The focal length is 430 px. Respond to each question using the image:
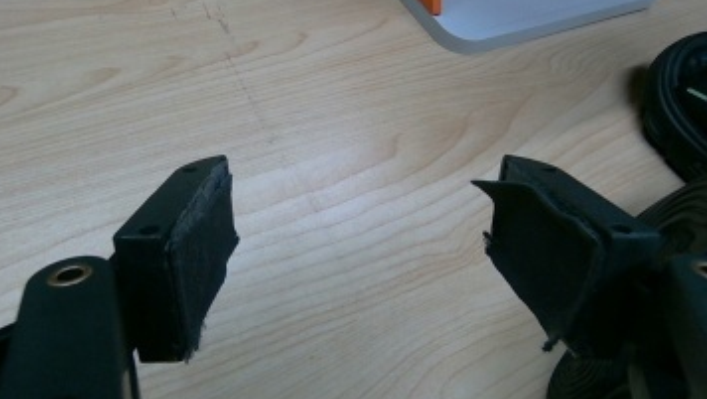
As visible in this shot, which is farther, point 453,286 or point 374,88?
point 374,88

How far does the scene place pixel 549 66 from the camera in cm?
31.5

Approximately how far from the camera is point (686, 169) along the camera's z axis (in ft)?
0.898

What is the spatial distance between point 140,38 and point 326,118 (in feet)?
0.404

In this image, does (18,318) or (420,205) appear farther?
(420,205)

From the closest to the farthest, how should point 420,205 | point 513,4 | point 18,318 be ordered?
point 18,318, point 420,205, point 513,4

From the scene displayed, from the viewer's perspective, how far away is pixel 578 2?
13.83 inches

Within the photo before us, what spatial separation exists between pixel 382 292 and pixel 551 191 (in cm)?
12.1

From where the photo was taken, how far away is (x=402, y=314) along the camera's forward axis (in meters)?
0.196

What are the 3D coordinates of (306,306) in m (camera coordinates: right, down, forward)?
(-0.021, 0.047, 0.189)

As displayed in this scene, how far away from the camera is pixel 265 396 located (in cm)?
16.7

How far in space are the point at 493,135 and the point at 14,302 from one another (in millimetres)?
256

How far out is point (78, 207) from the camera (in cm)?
19.0

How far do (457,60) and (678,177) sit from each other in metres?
0.158

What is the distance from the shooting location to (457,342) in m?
0.195

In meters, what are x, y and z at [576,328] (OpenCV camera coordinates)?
(0.041, 0.024, 0.081)

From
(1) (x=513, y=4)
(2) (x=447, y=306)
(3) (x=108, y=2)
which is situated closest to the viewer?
(2) (x=447, y=306)

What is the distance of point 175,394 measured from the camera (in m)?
0.161

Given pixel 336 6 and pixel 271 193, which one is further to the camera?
pixel 336 6

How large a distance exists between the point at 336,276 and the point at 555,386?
0.343ft

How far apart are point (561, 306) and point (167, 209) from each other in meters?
0.077

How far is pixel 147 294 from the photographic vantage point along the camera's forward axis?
2.88 inches

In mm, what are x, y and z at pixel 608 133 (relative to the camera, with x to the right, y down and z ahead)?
(168, -43, 289)
